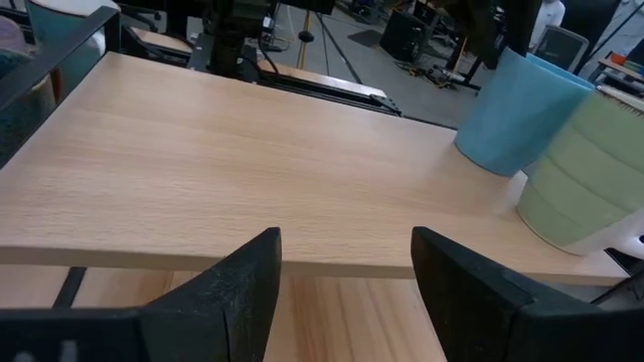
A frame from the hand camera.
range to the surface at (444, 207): 9.4 inches
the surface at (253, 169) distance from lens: 7.9 inches
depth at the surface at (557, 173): 8.8 inches
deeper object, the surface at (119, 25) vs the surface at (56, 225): the surface at (119, 25)
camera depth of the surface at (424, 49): 167.9 inches
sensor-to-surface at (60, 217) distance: 5.3 inches
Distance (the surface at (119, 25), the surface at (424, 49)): 180.9 inches
